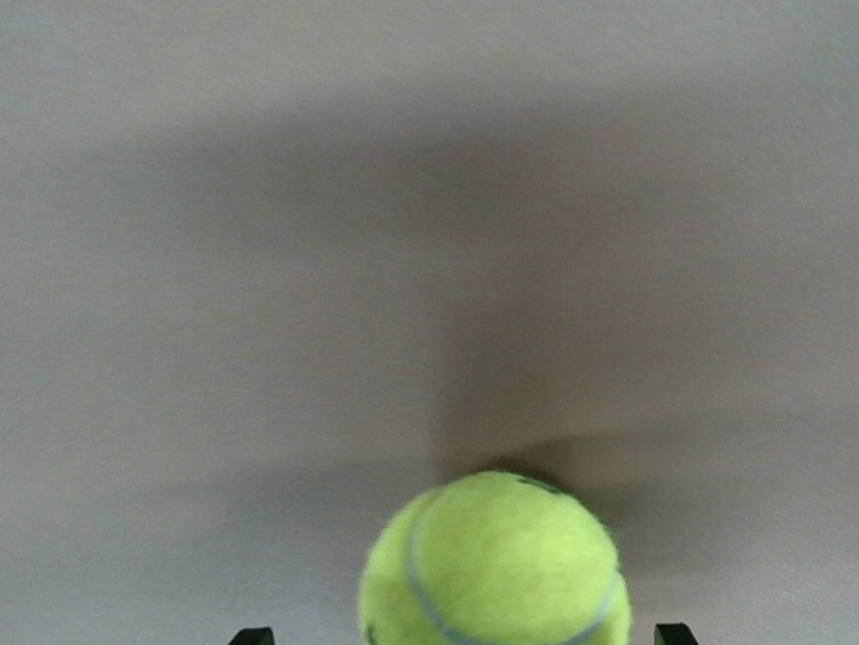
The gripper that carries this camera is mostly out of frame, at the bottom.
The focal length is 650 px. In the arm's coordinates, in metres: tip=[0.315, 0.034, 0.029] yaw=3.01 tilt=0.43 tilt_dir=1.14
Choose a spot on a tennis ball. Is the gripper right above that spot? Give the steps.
Tennis ball: at (491, 612)
Going straight down, the gripper lands at: (466, 637)
Offset right in the image ≈ 0.009 m
Offset up in the image ≈ 0.024 m
Image right, in the arm's axes = (cos(yaw), sin(yaw)) = (cos(3.01), sin(3.01)) = (-0.991, 0.131)
Image up, in the arm's axes = (-sin(yaw), cos(yaw)) = (-0.131, -0.991)
Move = offset right × image right + offset up × image up = 0.009 × (-0.991, 0.131) + 0.024 × (-0.131, -0.991) = (-0.012, -0.023) m
New position = tip + move = (0.315, 0.034) + (-0.012, -0.023) = (0.303, 0.011) m
Distance to move = √((-0.012)² + (-0.023)²) = 0.026 m
Lined up (within 0.02 m)? 0.026 ≥ 0.02, so no
